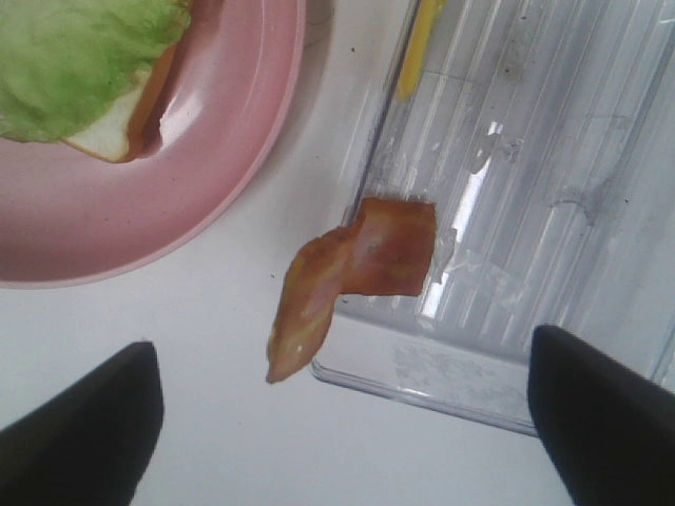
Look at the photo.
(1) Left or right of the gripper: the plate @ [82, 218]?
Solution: Left
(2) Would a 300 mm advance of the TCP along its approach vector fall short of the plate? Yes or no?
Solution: No
